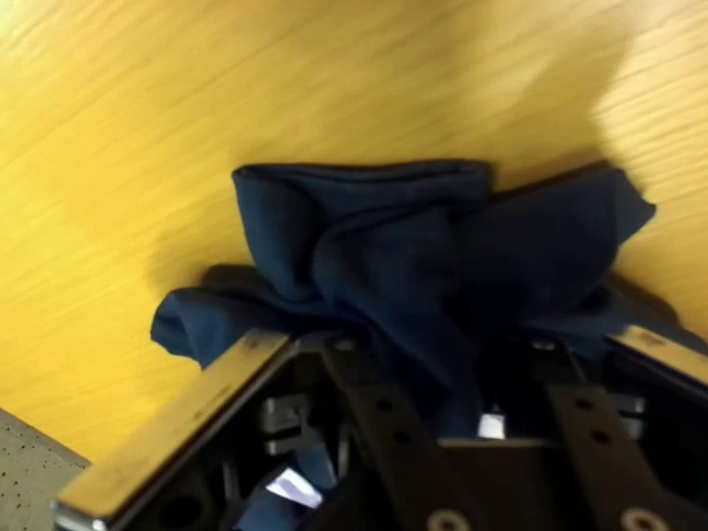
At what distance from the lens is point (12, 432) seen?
1.009ft

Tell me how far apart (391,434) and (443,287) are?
6.0cm

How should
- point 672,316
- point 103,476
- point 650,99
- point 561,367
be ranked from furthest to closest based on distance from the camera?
point 672,316
point 650,99
point 561,367
point 103,476

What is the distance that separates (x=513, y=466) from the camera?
0.092 m

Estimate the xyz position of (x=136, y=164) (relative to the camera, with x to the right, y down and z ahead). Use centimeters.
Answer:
(-6.8, -3.2, 16.5)

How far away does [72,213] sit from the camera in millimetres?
182

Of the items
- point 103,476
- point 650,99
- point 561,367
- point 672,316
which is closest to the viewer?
point 103,476

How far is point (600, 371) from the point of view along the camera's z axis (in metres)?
0.133

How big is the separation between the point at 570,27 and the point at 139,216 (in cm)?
13.8

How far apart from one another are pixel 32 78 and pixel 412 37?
107 millimetres

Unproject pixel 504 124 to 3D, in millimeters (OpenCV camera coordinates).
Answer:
(39, -37, 145)

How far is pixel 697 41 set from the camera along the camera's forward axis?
12.7cm

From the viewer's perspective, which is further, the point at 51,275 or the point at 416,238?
the point at 51,275

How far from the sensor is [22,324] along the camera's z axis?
0.231 m

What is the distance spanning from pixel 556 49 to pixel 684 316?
4.24 inches

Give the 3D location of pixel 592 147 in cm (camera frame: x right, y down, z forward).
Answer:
(6.3, -3.1, 14.7)

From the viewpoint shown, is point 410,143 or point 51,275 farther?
point 51,275

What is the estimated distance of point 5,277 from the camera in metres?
0.209

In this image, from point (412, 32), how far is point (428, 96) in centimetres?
1.7

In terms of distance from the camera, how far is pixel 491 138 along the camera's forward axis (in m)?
0.148

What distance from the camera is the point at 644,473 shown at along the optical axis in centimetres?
8.2

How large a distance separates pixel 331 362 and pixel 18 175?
0.425 ft
